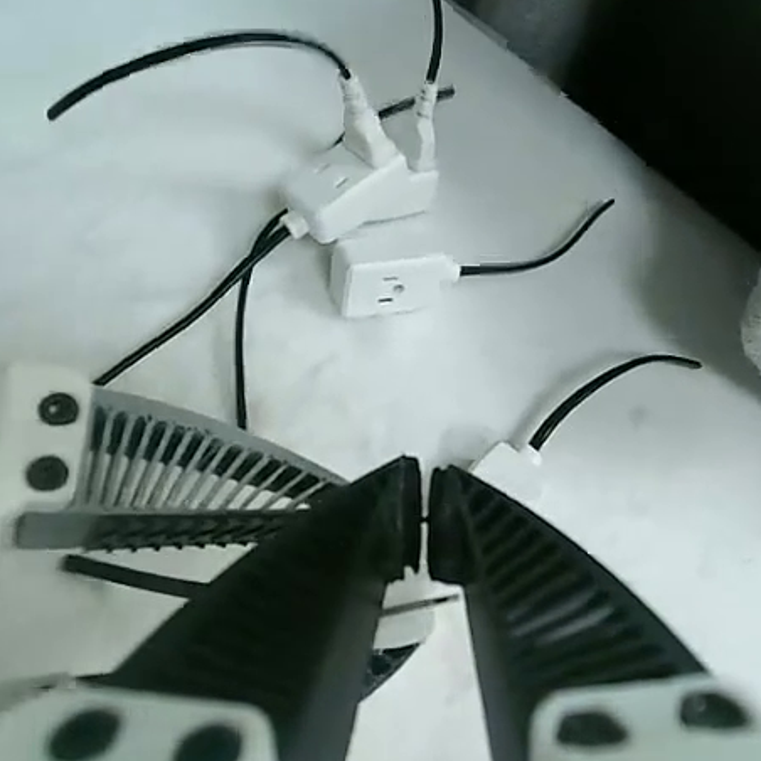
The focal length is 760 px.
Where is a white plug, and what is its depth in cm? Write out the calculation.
Pixel: (383, 273)
Edges: (331, 279), (455, 265)
Apparent span = √((455 - 331)² + (279 - 265)²) = 125 px
True span ≈ 5.3 cm
Depth = focal length × true span / apparent span = 760 × 5.3 / 125 = 32.2 cm
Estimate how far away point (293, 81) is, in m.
0.39
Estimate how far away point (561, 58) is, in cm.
47.0
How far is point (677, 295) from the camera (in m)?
0.38
